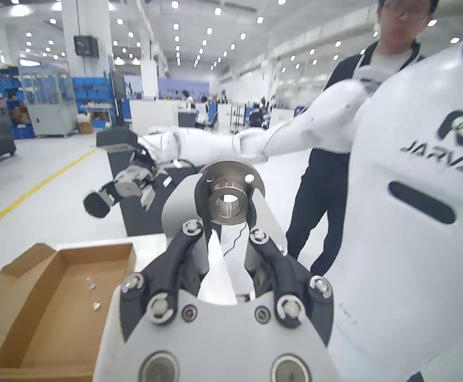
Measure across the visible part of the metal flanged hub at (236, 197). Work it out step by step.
Physical size: about 4.9 cm
Opposite edges: (228, 160), (242, 222)
Apparent size = sqrt((242 - 228)^2 + (222 - 160)^2) = 64 px
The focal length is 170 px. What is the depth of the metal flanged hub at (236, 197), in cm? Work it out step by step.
Distance from the camera = focal length * physical size / apparent size = 170 * 4.9 / 64 = 13.0 cm
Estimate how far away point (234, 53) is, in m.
6.52
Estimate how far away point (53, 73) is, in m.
3.88
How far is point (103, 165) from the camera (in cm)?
314.9
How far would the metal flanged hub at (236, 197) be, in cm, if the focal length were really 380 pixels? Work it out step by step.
Distance from the camera = focal length * physical size / apparent size = 380 * 4.9 / 64 = 29.1 cm
